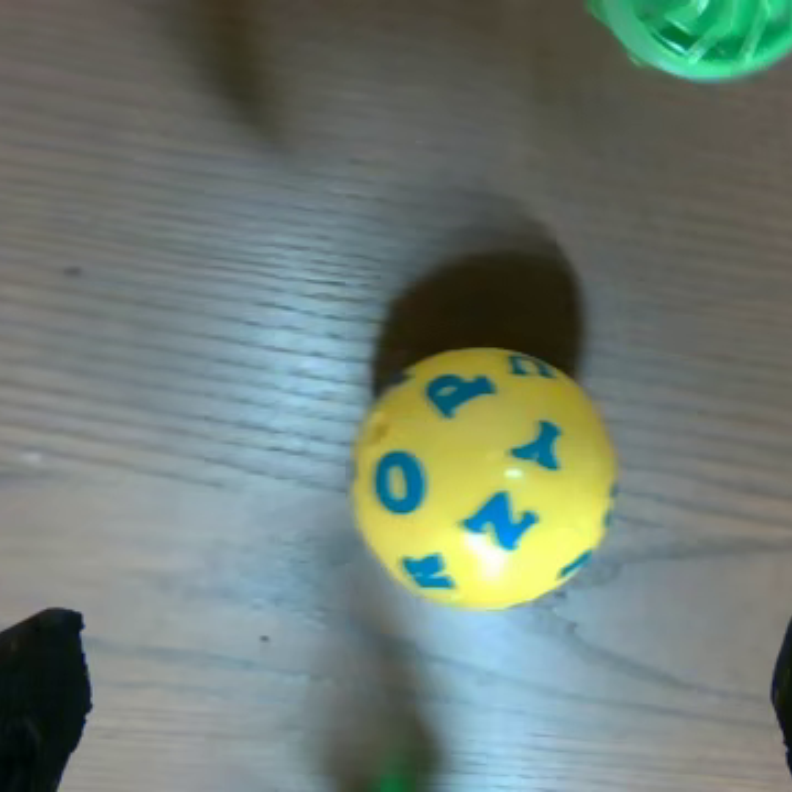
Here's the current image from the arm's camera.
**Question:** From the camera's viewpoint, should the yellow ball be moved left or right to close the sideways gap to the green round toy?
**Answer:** right

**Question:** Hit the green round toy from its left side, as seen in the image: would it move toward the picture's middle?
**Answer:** no

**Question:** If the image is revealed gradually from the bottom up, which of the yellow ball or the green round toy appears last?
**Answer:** the green round toy

